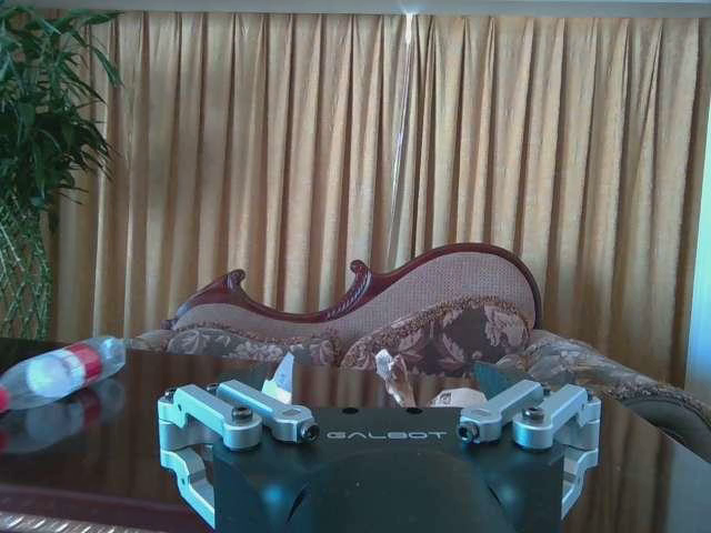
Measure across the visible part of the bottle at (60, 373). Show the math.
Real size ≈ 5.8 cm
Endpoints: (53, 351), (67, 393)
Apparent size = √((67 − 53)² + (393 − 351)²) = 44 px
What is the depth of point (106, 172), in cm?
259.4
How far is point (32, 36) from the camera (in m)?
1.991
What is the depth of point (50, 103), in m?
1.947
